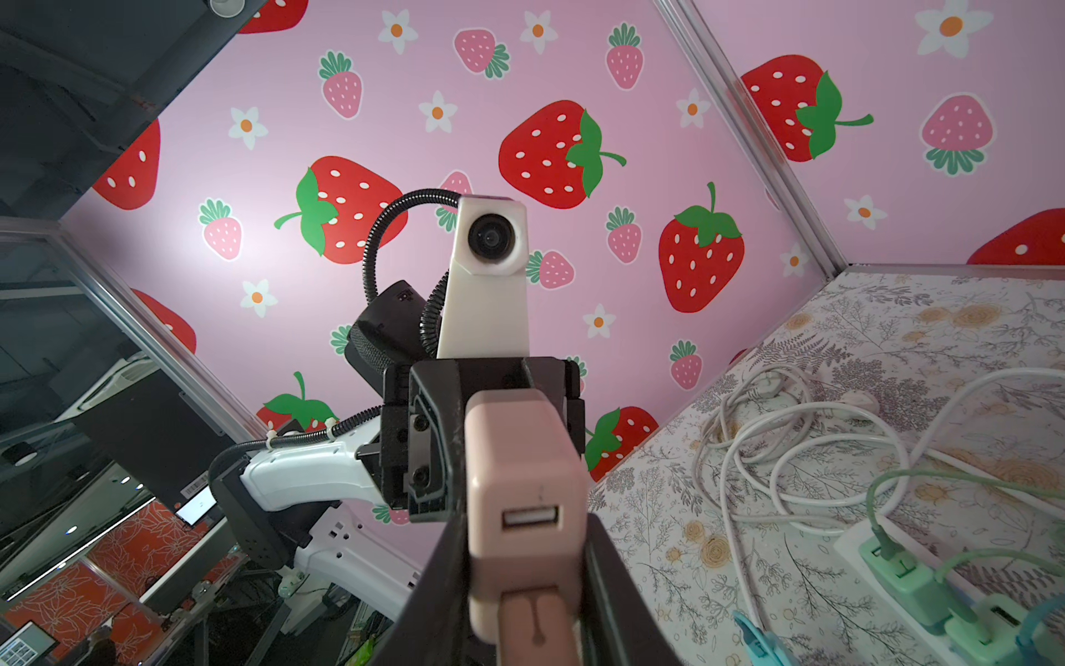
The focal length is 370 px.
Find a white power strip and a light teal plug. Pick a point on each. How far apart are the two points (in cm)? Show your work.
White power strip: at (848, 542), depth: about 33.6 cm
Light teal plug: at (922, 595), depth: about 25.3 cm
Offset in the image plane: about 2.5 cm
Depth offset = 33.6 - 25.3 = 8.3 cm
Distance = sqrt(offset in the image plane^2 + depth offset^2) = sqrt(2.5^2 + 8.3^2) = 8.7 cm
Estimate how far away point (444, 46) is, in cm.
62.6
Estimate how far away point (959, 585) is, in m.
0.278
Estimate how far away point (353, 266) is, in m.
0.672
